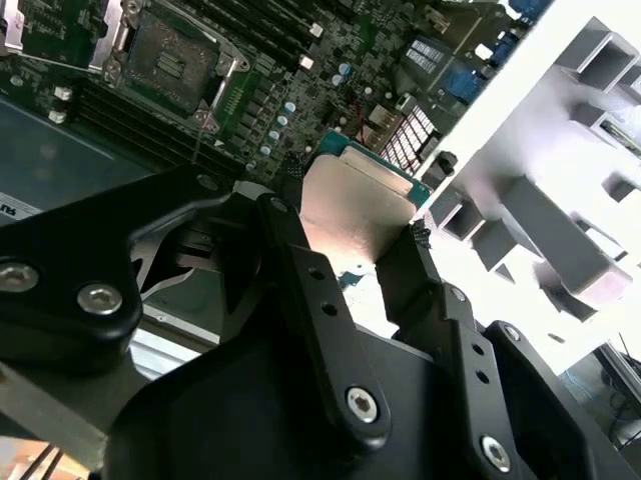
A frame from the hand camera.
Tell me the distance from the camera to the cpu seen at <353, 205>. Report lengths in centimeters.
approximately 14.2 centimeters
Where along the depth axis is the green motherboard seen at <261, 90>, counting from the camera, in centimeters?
approximately 30.3 centimeters
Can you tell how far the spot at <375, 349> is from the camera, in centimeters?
approximately 8.4 centimeters
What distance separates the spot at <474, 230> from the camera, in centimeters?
approximately 33.7 centimeters
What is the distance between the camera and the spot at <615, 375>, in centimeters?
approximately 110.6 centimeters
